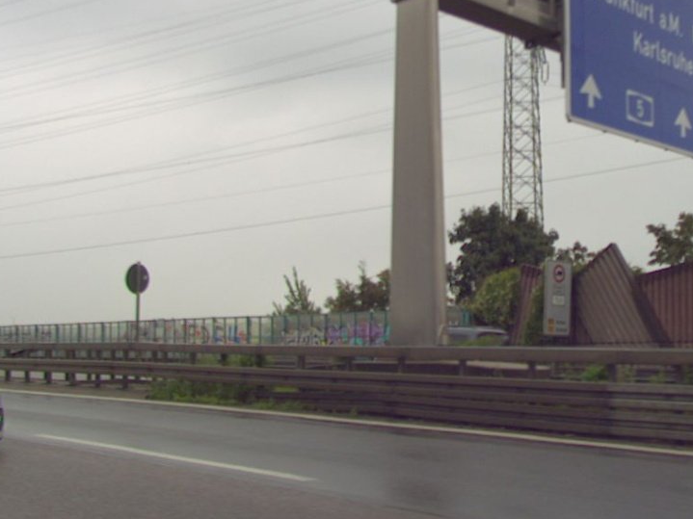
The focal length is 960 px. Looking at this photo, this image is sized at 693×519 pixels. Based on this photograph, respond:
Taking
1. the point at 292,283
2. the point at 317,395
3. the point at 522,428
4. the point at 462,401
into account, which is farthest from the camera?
the point at 292,283

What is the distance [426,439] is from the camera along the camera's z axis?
523 inches

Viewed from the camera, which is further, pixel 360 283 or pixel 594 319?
pixel 360 283

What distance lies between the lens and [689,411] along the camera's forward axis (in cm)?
1093

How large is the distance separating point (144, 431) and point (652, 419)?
23.9ft

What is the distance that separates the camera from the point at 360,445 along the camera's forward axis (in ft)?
39.3

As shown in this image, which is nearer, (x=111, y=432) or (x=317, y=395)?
(x=111, y=432)

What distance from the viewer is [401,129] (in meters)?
17.2

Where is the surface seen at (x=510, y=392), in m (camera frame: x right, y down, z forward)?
(2.28, 1.79, 13.14)

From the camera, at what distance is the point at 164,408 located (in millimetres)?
18390

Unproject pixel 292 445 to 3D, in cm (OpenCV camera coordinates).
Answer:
(-65, 228, 1220)

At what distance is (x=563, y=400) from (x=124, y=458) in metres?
5.50

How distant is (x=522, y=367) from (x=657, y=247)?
28.1 m

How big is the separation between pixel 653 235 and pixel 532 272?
623 centimetres

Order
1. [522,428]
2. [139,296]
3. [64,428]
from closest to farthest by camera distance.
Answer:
[522,428]
[64,428]
[139,296]

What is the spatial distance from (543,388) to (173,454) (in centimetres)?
481

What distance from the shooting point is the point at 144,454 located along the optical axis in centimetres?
1153

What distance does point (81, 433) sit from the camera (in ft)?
47.1

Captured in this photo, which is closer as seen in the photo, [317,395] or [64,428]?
[64,428]

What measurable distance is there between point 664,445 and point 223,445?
549 centimetres

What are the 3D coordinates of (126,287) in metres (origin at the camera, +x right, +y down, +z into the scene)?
(-5.38, 0.70, 24.74)

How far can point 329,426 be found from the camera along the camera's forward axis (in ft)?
49.7

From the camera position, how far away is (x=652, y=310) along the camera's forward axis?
3620 cm
